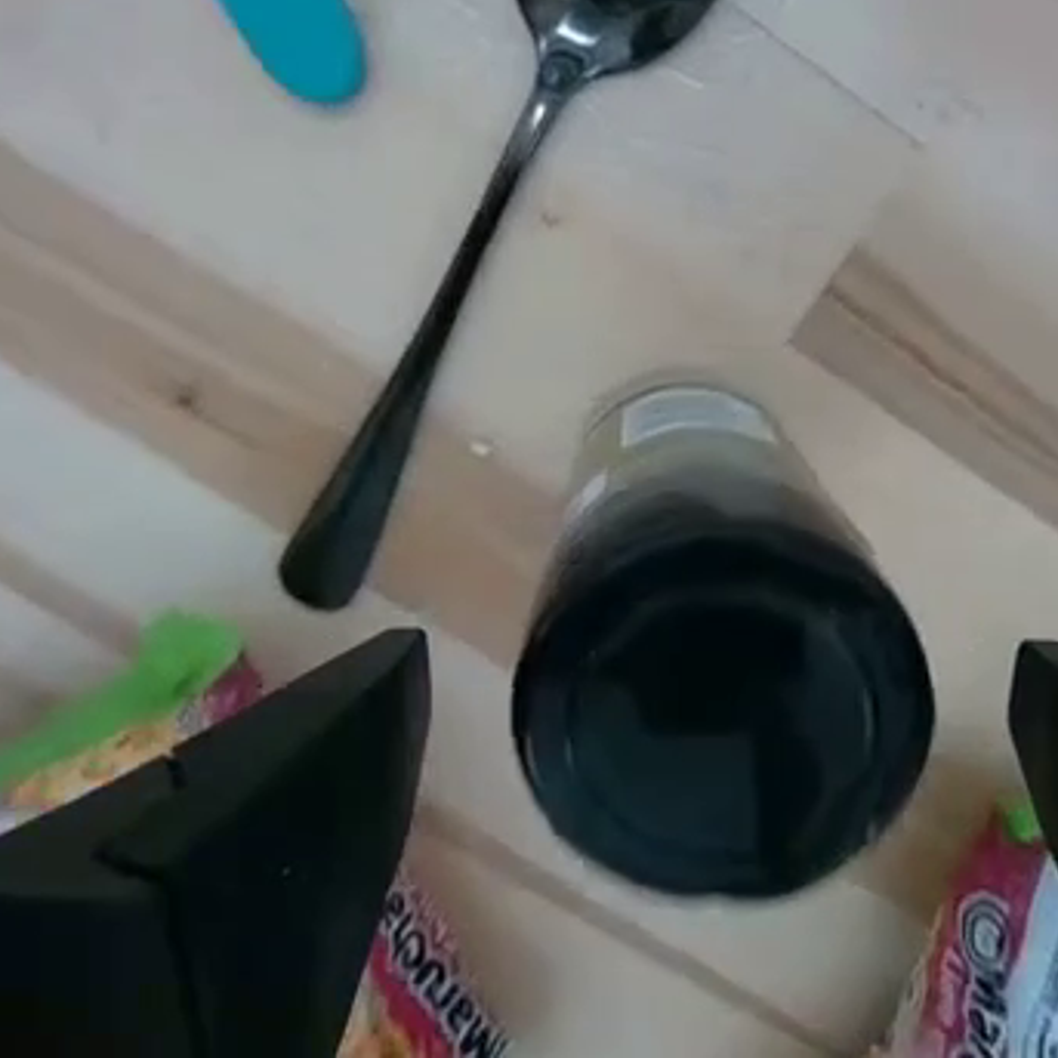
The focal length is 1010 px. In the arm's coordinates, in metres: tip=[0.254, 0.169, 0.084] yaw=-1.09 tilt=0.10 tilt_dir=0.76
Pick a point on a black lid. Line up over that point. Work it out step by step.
Black lid: pixel (720, 683)
Spot straight below the gripper: (730, 679)
Offset right in the picture ≈ -0.002 m
Offset up in the picture ≈ 0.002 m
Picture right, in the arm's axes = (cos(yaw), sin(yaw)) = (cos(-1.09), sin(-1.09)) = (0.462, -0.887)
Picture up, in the arm's axes = (-sin(yaw), cos(yaw)) = (0.887, 0.462)
Move = offset right × picture right + offset up × picture up = -0.002 × (0.462, -0.887) + 0.002 × (0.887, 0.462) = (0.001, 0.003) m
Goal = tip + move = (0.254, 0.169) + (0.001, 0.003) = (0.255, 0.172) m
Length of the move = √(0.001² + 0.003²) = 0.003 m
Already lined up (within 0.02 m)? 0.003 < 0.02, so yes
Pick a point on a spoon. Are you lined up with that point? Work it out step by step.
Spoon: pixel (458, 291)
Spot straight below the gripper: (730, 679)
Offset right in the picture ≈ -0.048 m
Offset up in the picture ≈ 0.036 m
Picture right, in the arm's axes = (cos(yaw), sin(yaw)) = (cos(-1.09), sin(-1.09)) = (0.462, -0.887)
Picture up, in the arm's axes = (-sin(yaw), cos(yaw)) = (0.887, 0.462)
Move = offset right × picture right + offset up × picture up = -0.048 × (0.462, -0.887) + 0.036 × (0.887, 0.462) = (0.010, 0.059) m
Goal = tip + move = (0.254, 0.169) + (0.010, 0.059) = (0.264, 0.228) m
Length of the move = √(0.010² + 0.059²) = 0.060 m
Lined up (within 0.02 m)? 0.060 ≥ 0.02, so no
